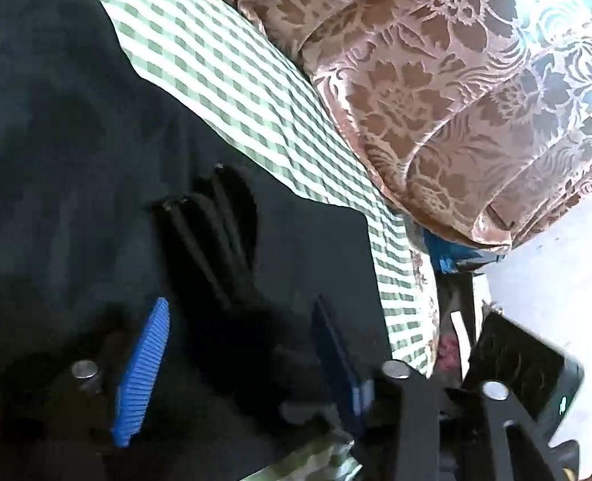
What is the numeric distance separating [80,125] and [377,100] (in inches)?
20.91

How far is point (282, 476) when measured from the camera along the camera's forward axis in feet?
0.667

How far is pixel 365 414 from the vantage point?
69mm

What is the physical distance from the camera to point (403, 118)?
569 millimetres

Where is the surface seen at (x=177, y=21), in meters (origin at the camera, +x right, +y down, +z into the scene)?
(-0.103, -0.204, 0.265)

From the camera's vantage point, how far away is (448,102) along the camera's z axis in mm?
509

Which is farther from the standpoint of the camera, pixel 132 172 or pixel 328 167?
pixel 328 167

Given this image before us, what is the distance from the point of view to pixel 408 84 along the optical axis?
0.516m

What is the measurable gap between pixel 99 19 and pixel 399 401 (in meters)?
0.190

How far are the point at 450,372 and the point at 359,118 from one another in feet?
2.384

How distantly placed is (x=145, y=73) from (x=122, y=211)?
0.413 ft

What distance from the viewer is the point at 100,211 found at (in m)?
0.135

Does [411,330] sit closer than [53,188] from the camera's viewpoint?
No

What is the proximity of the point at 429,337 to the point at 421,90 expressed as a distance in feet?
1.769

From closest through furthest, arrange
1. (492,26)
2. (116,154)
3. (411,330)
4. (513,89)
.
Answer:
(116,154), (492,26), (513,89), (411,330)

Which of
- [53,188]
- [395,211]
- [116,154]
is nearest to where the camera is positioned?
[53,188]

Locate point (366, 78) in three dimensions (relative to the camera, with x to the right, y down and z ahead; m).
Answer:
(0.126, -0.267, 0.537)

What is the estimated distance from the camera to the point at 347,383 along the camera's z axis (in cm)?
7.6

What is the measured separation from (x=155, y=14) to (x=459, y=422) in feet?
1.083

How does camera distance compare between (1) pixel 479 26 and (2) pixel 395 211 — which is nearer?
(1) pixel 479 26

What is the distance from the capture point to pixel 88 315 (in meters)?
0.120

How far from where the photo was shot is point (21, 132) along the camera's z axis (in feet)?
0.337

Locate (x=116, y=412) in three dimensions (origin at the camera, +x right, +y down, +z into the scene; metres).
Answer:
(-0.035, 0.036, 0.058)
